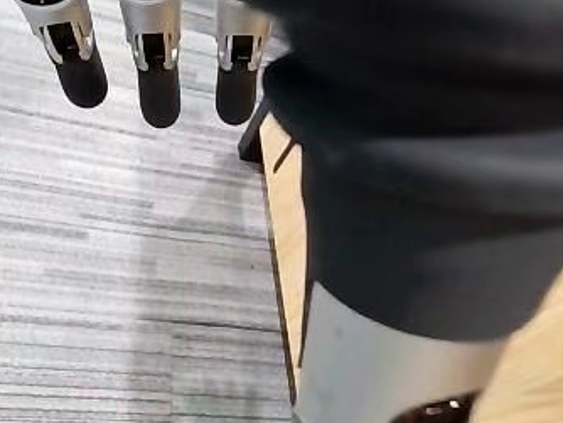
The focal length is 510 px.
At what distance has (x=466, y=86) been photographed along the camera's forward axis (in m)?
0.06

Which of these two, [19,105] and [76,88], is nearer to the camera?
[76,88]

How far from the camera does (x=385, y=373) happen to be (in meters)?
0.08

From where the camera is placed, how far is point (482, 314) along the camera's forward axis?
0.234ft

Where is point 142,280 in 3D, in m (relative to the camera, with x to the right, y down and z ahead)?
(-0.190, 0.094, 0.674)

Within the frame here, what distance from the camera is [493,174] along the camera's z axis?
59mm

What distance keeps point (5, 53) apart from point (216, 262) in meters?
0.48

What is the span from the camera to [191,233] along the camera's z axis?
2.468ft

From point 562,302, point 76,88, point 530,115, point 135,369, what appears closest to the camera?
point 530,115

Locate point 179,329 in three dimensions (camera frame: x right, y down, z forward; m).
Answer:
(-0.136, 0.157, 0.658)

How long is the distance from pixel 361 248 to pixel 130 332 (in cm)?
60.9

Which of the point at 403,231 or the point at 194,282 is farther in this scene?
the point at 194,282

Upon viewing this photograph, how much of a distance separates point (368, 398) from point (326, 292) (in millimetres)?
18

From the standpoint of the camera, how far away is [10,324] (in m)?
0.56

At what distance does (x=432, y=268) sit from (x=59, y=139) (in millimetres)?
767

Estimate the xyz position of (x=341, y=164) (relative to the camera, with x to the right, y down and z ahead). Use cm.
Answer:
(0.7, -0.6, 6.4)

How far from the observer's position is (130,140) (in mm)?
798

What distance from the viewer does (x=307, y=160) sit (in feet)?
0.23

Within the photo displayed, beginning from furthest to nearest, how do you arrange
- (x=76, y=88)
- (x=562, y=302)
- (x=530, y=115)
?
(x=562, y=302) → (x=76, y=88) → (x=530, y=115)

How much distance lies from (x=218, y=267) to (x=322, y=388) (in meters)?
0.67

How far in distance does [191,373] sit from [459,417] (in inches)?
23.37

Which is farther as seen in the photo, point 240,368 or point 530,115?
point 240,368

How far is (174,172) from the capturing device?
80.4 centimetres
